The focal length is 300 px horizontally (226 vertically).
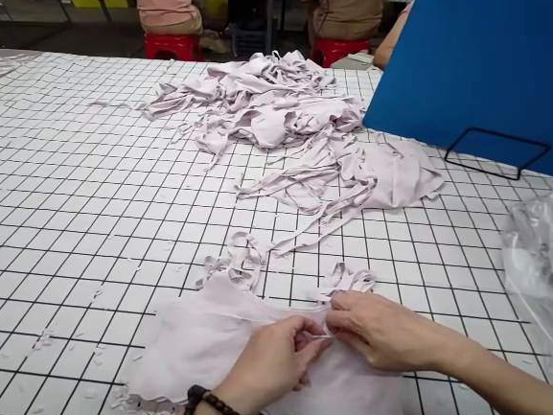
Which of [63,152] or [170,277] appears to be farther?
[63,152]

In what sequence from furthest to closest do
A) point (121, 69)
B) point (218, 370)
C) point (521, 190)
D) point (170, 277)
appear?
point (121, 69)
point (521, 190)
point (170, 277)
point (218, 370)

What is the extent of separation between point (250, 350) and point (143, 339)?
0.492 ft

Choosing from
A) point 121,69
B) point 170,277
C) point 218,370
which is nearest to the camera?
point 218,370

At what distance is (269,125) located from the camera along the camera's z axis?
0.644 meters

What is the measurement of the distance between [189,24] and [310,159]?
6.195 ft

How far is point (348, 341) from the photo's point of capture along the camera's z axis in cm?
34.6

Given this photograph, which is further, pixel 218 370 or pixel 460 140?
pixel 460 140

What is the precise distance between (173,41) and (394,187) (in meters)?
2.069

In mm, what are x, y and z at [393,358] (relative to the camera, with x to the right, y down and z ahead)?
(110, 189, 298)

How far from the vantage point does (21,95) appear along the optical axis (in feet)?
2.550

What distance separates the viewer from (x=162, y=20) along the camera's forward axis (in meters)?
1.687

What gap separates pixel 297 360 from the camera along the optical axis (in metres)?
0.324

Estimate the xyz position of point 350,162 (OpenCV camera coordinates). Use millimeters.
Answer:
(149, -124, 617)

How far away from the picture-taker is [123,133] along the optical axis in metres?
0.688

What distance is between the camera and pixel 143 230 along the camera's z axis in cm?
49.4

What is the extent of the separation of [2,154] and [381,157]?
0.800 meters

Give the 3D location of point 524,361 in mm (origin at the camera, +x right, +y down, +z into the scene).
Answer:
(302, 249, 393)

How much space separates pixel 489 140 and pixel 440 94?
18.3cm

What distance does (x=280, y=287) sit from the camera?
44.0 centimetres

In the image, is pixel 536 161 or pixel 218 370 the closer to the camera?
pixel 218 370

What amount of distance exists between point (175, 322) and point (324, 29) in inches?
84.07

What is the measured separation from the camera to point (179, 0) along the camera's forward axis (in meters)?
1.628
